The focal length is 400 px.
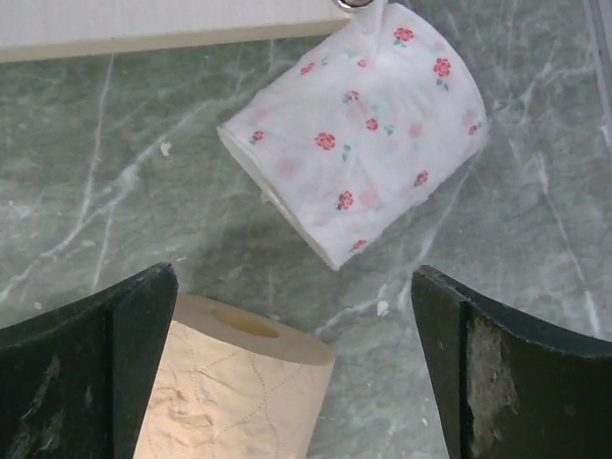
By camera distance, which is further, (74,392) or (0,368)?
(74,392)

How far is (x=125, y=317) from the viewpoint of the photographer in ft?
0.36

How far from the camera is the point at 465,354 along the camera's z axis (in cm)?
9.7

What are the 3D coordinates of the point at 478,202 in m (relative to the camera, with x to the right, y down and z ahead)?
(0.130, -0.020, 0.296)

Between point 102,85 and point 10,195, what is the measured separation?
10.3cm

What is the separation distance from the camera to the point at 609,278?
295mm

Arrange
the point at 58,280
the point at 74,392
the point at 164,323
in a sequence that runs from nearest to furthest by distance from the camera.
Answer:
the point at 74,392, the point at 164,323, the point at 58,280

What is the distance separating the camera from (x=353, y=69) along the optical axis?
0.625 ft

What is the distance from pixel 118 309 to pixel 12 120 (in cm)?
26.5

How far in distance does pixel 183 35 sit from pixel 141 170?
0.10 m

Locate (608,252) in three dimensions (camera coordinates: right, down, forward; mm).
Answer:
(229, 17, 297)

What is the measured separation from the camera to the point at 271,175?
187 mm

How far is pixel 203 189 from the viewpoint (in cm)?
28.8

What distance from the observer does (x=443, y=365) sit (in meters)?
0.11

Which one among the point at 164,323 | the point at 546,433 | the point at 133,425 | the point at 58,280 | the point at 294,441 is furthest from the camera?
the point at 58,280

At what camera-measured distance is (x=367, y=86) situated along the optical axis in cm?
19.0

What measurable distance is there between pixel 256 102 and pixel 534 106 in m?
0.23

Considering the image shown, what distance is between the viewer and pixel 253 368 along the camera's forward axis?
182 mm

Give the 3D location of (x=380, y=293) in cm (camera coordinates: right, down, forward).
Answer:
(5.4, 4.6, 28.7)

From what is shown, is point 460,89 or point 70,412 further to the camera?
point 460,89

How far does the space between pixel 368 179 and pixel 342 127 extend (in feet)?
0.09

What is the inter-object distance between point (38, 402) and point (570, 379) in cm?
9.2

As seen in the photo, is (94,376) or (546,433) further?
(94,376)
